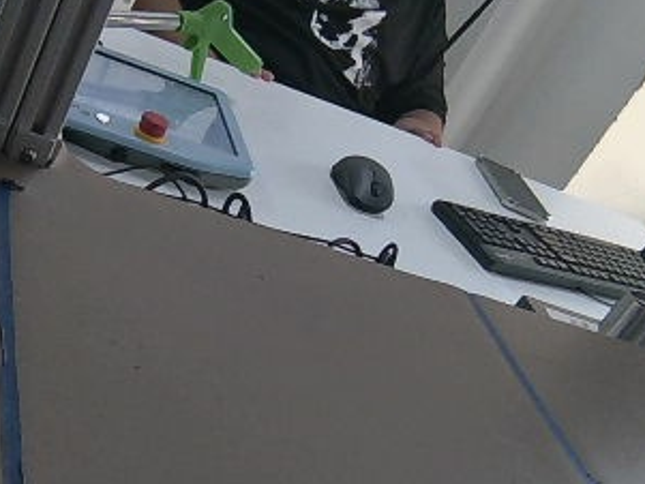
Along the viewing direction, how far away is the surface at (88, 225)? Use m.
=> 0.629 metres
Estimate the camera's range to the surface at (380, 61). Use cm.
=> 186.0 centimetres
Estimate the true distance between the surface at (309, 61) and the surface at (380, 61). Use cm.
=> 16.6 centimetres
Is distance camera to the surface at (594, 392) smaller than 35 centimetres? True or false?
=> false
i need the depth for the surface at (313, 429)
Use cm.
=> 56.1 centimetres
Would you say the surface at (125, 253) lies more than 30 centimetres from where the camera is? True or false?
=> true
